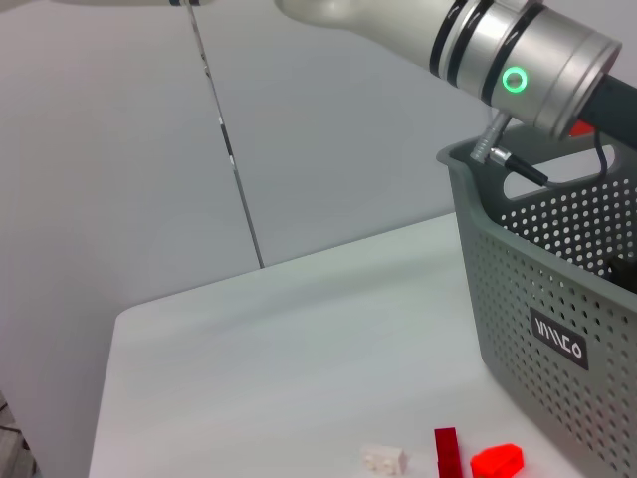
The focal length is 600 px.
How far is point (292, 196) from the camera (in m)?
0.889
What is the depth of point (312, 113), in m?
0.853
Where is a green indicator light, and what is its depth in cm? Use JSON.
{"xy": [516, 75], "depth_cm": 33.9}
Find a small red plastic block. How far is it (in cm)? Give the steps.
Position in the image: (499, 462)
Edges: (471, 461), (523, 461)
Apparent size = 523 - 471 = 52 px
True size: about 3.8 cm
Depth = focal length * true size / apparent size = 600 * 3.8 / 52 = 43.8 cm
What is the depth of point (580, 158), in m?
0.918
